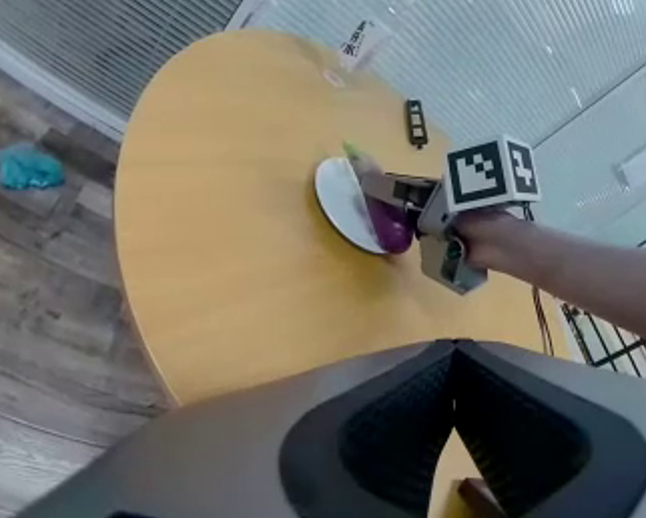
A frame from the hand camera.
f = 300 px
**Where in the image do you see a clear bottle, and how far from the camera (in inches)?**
no clear bottle in this image

